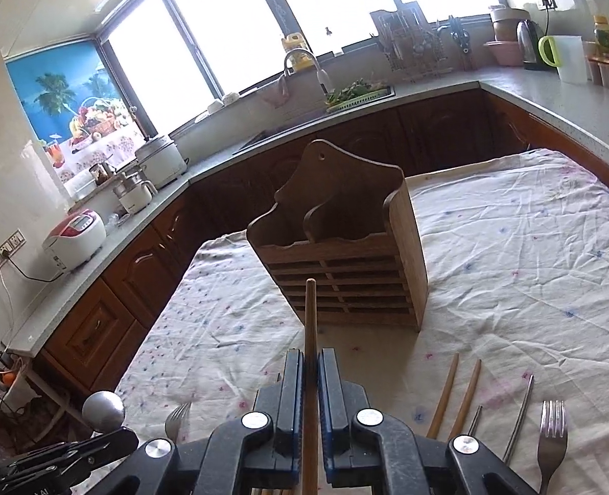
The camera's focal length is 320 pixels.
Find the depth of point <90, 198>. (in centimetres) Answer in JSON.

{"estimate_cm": 151}

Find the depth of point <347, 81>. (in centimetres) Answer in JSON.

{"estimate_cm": 154}

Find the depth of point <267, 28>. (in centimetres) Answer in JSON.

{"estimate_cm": 164}

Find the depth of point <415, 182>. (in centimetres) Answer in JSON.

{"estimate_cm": 52}

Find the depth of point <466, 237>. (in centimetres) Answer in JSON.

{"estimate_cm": 36}

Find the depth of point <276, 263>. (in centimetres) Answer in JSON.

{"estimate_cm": 31}

